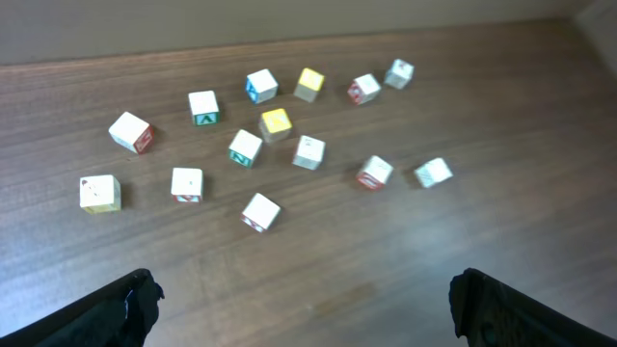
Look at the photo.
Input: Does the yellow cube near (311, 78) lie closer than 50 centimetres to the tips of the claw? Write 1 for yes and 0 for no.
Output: 1
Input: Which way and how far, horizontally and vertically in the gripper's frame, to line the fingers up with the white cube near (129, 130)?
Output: left 19.7 centimetres and down 3.5 centimetres
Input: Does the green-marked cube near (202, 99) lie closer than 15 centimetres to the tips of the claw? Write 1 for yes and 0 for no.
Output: 0
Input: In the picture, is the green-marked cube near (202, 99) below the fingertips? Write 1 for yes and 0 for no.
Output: 0
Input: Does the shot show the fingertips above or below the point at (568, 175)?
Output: below
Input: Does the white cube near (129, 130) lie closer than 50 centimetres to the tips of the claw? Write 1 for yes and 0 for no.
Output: 1
